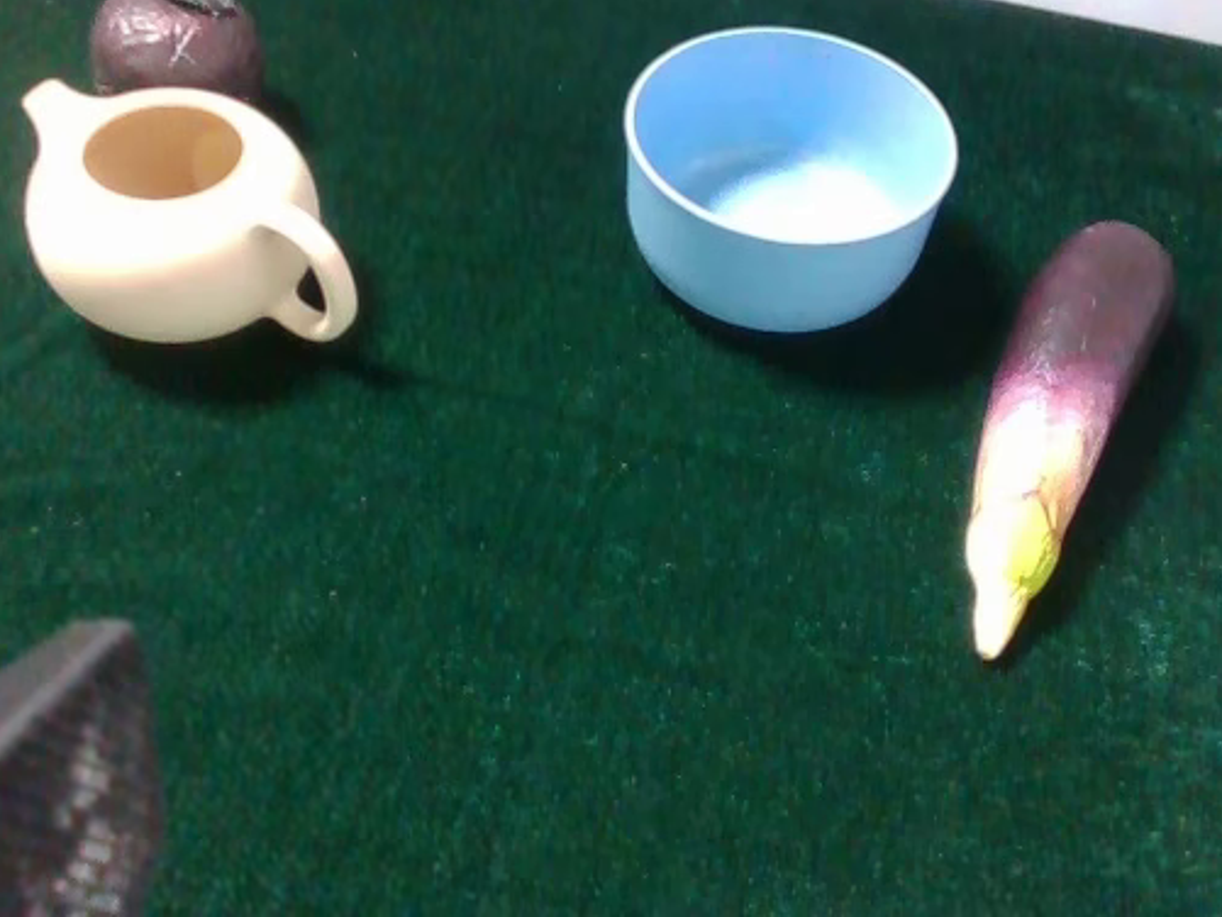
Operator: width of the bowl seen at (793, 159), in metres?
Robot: The bowl seen at (793, 159): about 0.109 metres.
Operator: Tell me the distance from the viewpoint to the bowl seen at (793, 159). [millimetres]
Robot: It's roughly 567 millimetres from the lens.
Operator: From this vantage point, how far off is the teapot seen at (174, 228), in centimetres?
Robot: Looks like 44.5 centimetres.
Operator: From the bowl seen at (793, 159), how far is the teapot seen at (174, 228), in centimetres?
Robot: That's roughly 23.5 centimetres.
